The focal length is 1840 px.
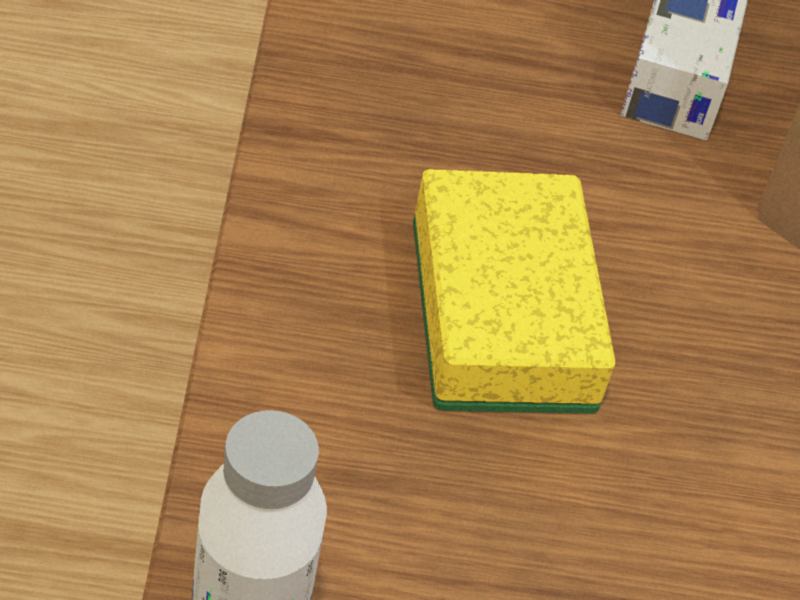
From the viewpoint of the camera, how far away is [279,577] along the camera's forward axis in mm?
615

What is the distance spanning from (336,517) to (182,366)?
905 mm

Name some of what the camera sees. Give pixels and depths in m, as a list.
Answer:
- sponge (510,293): 0.755 m

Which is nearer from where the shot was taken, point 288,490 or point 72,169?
point 288,490

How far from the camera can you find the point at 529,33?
91.5 cm

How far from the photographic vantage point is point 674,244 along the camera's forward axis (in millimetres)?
833

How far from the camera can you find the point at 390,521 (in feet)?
2.345

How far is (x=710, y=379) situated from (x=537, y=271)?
90 mm

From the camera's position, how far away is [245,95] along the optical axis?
183.3 cm

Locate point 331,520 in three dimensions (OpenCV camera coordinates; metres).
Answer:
(-0.026, 0.085, 0.711)

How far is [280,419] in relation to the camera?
1.972 ft

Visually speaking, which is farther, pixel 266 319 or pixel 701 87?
pixel 701 87

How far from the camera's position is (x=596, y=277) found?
2.519 feet

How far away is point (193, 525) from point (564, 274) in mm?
187

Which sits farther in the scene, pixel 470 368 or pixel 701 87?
pixel 701 87

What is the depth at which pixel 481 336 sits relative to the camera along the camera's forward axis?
0.738m

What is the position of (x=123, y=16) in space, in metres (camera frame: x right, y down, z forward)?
(-0.283, -0.290, 1.884)

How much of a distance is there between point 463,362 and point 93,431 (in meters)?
0.866
